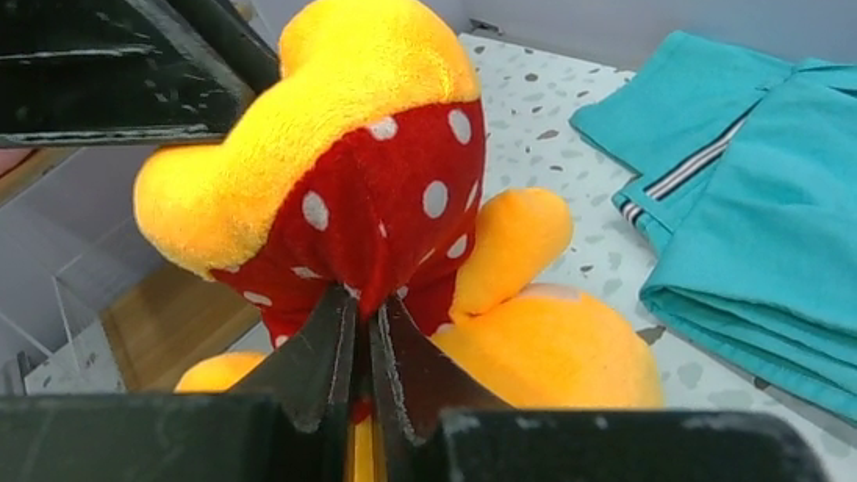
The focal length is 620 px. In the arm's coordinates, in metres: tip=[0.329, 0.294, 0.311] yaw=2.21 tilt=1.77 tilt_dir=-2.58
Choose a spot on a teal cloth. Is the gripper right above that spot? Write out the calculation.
Teal cloth: at (751, 235)
Going straight down, the gripper lands at: (363, 291)
Error right in the picture ~ 0.172 m
Error up in the picture ~ 0.205 m
Picture right, in the arm's axes = (cos(yaw), sin(yaw)) = (cos(2.21), sin(2.21)) = (-0.597, 0.803)
Picture up, in the arm's axes = (-sin(yaw), cos(yaw)) = (-0.803, -0.597)
Move = error right * picture right + error up * picture up = 0.172 * (-0.597, 0.803) + 0.205 * (-0.803, -0.597) = (-0.267, 0.016) m
Goal = tip + move = (0.329, 0.294) + (-0.267, 0.016) = (0.062, 0.310) m
Distance to move = sqrt((-0.267)**2 + 0.016**2) = 0.267 m
Lined up (within 0.02 m)? 0.267 >= 0.02, so no
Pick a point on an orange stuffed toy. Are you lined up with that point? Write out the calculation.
Orange stuffed toy: at (344, 180)
Going straight down, the gripper lands at: (363, 291)
Error right in the picture ~ 0.012 m, ignoring height (the point only appears left of the landing spot because of the viewpoint)
Error up in the picture ~ -0.005 m, ignoring height (the point only appears above the landing spot because of the viewpoint)
Picture right, in the arm's axes = (cos(yaw), sin(yaw)) = (cos(2.21), sin(2.21)) = (-0.597, 0.803)
Picture up, in the arm's axes = (-sin(yaw), cos(yaw)) = (-0.803, -0.597)
Move = error right * picture right + error up * picture up = 0.012 * (-0.597, 0.803) + (-0.005) * (-0.803, -0.597) = (-0.003, 0.013) m
Goal = tip + move = (0.329, 0.294) + (-0.003, 0.013) = (0.326, 0.307) m
Distance to move = sqrt((-0.003)**2 + 0.013**2) = 0.013 m
Lined up (within 0.02 m)? 0.013 < 0.02, so yes
